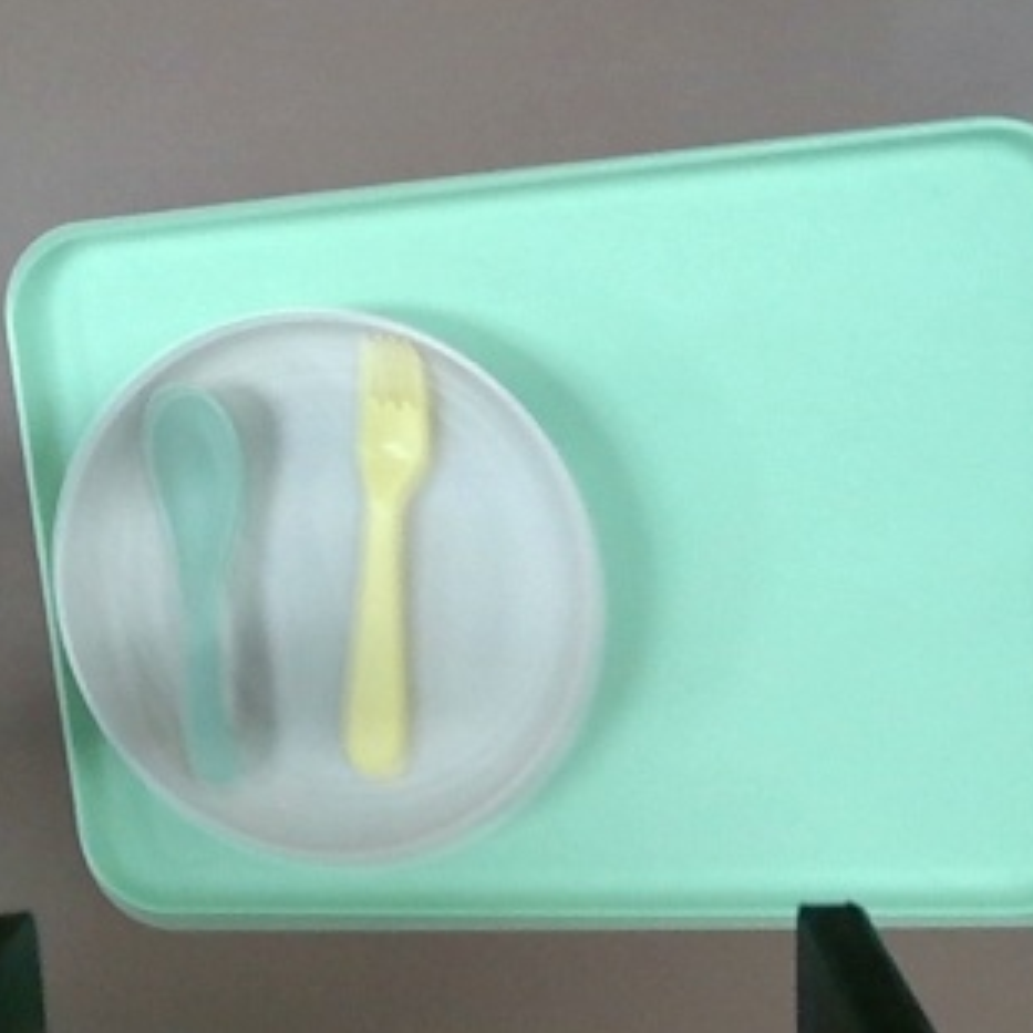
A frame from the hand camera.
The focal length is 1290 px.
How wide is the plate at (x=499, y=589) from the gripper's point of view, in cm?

The plate at (x=499, y=589): about 19.4 centimeters.

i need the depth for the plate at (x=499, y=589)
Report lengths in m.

Somewhere near 0.456 meters.

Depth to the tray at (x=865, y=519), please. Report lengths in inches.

It's roughly 16.9 inches from the lens.

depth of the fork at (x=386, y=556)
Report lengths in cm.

About 45.9 centimeters.

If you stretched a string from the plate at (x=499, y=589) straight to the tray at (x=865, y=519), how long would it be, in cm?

Estimated: 12.8 centimeters.

